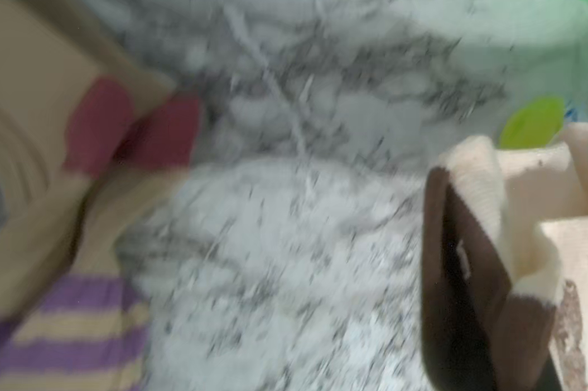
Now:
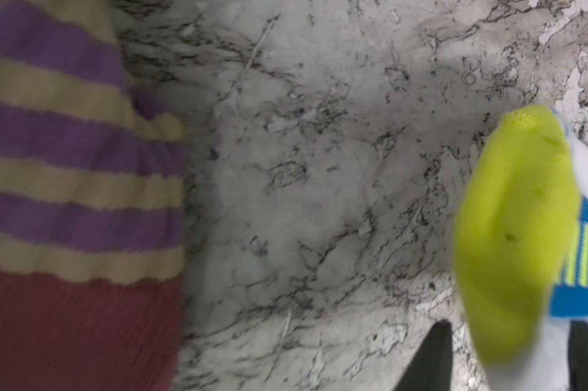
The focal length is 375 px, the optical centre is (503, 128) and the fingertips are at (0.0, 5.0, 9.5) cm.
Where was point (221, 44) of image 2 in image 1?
[188, 242]
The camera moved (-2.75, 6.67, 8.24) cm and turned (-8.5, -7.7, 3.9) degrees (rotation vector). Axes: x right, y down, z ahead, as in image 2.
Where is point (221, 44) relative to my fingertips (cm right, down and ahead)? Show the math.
Same point in image 1: (188, 242)
Lens distortion: small, but non-square pixels can throw off triangulation
Depth by eye ≈ 14.6 cm
Right of the camera ≈ -11.0 cm
Down from the camera ≈ -3.1 cm
From the fingertips = (right, down, depth) - fingertips = (-11.0, -3.1, 14.6) - (0.0, 5.0, 9.5) = (-11.0, -8.1, 5.1) cm
Between the fingers? no
